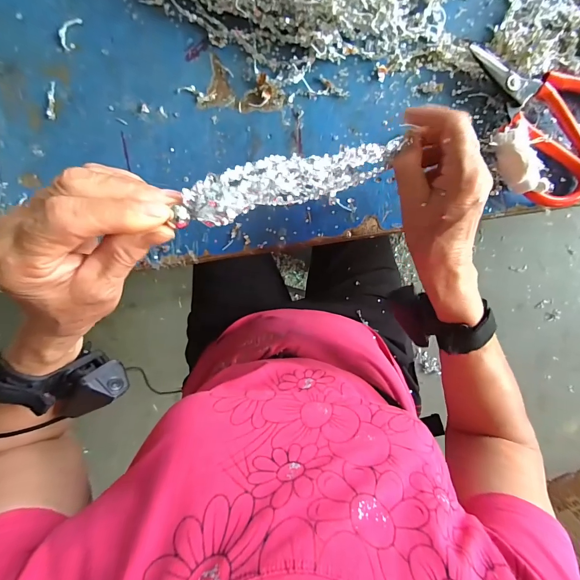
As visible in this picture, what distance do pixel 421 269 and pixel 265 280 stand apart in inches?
10.96

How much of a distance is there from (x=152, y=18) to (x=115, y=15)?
36mm

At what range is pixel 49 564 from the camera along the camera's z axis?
0.185 metres

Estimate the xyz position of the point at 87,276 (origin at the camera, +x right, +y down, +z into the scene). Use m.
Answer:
(-0.108, -0.007, 0.184)

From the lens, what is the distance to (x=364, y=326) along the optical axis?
1.542ft

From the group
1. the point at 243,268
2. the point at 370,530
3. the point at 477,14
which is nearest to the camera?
the point at 370,530

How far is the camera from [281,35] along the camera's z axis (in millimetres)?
307

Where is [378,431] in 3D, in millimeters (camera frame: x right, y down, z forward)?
(70, 110, 246)

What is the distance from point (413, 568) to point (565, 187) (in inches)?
14.27

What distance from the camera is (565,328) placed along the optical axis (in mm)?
987

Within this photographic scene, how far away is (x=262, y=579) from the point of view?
157 mm

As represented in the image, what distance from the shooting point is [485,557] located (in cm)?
18.8

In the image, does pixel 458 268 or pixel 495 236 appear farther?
pixel 495 236

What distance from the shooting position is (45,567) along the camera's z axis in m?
0.184

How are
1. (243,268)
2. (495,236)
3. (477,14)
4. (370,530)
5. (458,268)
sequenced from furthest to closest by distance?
(495,236) > (243,268) > (477,14) > (458,268) > (370,530)

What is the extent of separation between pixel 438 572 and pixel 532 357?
1100mm

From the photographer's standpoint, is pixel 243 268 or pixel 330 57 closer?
pixel 330 57

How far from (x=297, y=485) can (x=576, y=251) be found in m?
1.198

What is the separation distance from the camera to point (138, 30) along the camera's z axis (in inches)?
13.11

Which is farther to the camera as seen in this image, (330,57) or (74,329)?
(330,57)

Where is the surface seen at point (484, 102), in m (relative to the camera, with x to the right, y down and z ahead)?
(0.190, -0.181, 0.305)

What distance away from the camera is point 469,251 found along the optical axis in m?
0.259

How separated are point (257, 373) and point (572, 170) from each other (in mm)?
370
